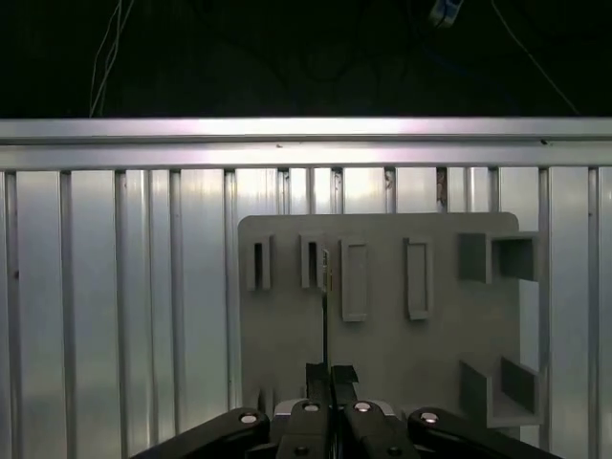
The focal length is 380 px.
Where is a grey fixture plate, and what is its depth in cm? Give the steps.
Pixel: (408, 322)
Endpoints: (241, 323), (518, 319)
Span in the image = sqrt((518 - 241)^2 + (323 - 319)^2) = 277 px
Actual span: about 20.6 cm
Depth = focal length * actual span / span in the image = 380 * 20.6 / 277 = 28.3 cm
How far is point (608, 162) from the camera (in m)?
0.289
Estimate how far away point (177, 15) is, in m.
1.087
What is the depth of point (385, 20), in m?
1.108
